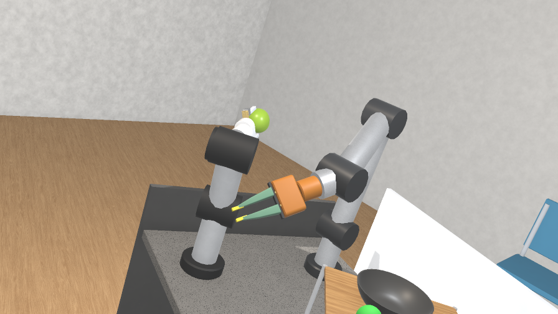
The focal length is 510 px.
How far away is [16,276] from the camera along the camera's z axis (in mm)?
2245

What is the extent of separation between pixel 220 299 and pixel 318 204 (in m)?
0.610

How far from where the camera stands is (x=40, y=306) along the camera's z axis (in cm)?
211.8

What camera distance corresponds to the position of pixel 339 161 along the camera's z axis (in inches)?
50.57

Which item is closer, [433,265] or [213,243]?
[213,243]

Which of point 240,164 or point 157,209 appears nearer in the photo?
point 240,164

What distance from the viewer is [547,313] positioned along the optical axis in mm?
1410

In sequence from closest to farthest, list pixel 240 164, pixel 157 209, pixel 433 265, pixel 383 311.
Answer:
pixel 383 311 → pixel 240 164 → pixel 157 209 → pixel 433 265

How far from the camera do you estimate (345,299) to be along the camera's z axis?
3.837 feet

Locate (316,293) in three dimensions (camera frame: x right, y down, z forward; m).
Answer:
(0.095, 0.349, 1.315)

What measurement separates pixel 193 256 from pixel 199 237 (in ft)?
0.202

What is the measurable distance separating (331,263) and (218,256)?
0.369 metres

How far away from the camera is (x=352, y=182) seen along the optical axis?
1255mm

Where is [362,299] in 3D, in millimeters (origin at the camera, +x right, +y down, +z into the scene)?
(194, 333, 1193)

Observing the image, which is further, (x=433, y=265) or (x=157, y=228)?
(x=433, y=265)

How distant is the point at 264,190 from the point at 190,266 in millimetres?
343

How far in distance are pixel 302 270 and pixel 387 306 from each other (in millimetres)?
472

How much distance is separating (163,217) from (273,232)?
1.351ft

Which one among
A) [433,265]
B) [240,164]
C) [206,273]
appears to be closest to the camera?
[240,164]

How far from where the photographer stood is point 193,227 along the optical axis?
164.2 cm

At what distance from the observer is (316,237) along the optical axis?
74.84 inches

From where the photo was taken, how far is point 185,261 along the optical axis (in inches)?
55.46

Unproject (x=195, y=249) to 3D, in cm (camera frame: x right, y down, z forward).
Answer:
(-23.0, 25.6, 141.9)
